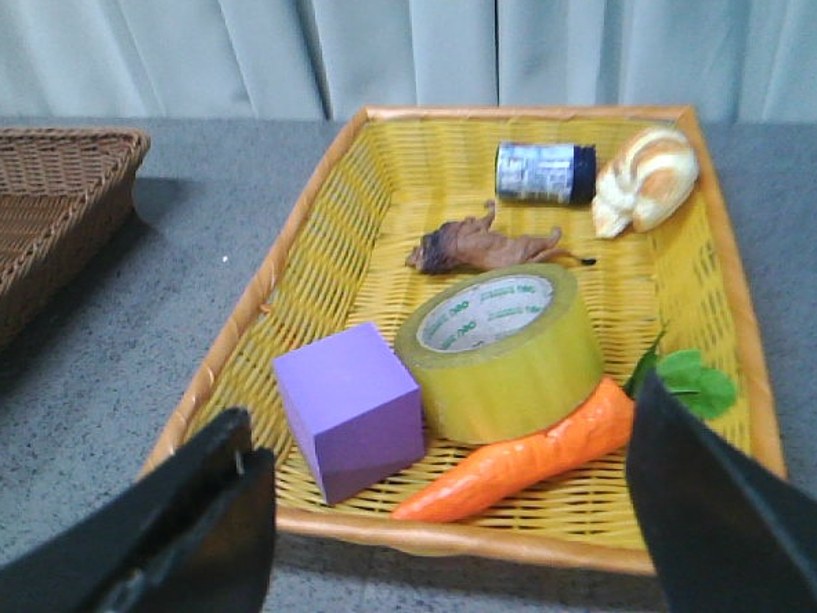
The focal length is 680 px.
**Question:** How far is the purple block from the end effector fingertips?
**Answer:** Approx. 21.3 centimeters

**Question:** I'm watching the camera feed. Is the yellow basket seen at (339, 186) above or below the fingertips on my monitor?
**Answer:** Above

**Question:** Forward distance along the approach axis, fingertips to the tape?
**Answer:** Approx. 20.1 centimeters

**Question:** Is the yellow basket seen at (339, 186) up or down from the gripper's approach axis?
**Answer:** Down

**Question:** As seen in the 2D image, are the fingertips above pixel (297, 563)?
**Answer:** Yes

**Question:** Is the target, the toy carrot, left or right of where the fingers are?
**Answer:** Right

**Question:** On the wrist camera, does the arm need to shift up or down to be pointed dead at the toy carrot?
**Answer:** Down

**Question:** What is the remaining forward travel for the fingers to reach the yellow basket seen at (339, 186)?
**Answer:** Approx. 41.7 centimeters

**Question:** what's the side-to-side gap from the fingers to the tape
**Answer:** 3.0 centimeters to the right

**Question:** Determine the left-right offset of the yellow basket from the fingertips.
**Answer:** 7.7 centimeters to the left

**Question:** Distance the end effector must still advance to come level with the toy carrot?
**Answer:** Approx. 18.7 centimeters

